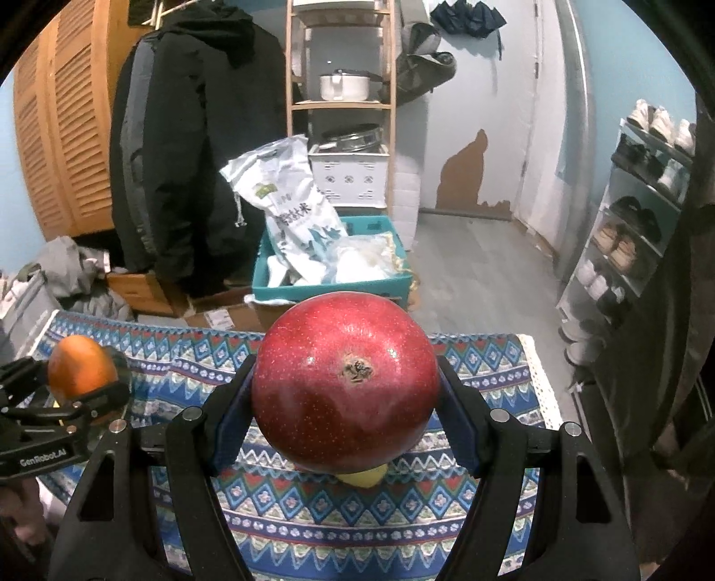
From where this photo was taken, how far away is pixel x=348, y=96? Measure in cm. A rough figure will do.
Approx. 64 centimeters.

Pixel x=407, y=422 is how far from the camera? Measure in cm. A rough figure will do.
Approx. 7 centimeters.

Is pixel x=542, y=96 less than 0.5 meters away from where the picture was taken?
No.

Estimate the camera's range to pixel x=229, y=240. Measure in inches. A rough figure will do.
Approx. 27 inches.

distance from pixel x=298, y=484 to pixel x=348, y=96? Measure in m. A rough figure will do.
Approx. 0.87 meters.

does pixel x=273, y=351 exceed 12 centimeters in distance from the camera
No.

